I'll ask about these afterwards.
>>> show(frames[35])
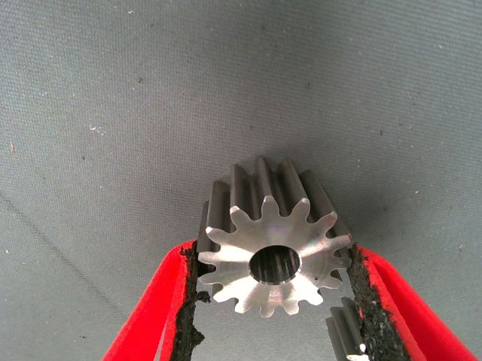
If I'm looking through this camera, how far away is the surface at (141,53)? approximately 91 mm
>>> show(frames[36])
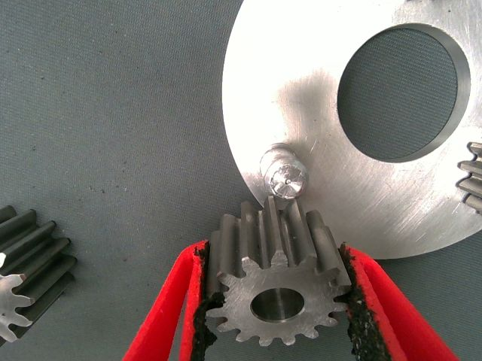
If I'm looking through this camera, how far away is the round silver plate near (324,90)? approximately 109 mm
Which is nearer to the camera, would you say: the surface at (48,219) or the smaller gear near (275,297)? the smaller gear near (275,297)
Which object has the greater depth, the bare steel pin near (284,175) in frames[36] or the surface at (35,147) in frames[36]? the surface at (35,147) in frames[36]
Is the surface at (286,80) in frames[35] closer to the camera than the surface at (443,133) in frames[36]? yes
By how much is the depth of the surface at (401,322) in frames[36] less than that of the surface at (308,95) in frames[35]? 30 mm
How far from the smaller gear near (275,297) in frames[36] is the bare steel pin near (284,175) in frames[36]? approximately 38 mm
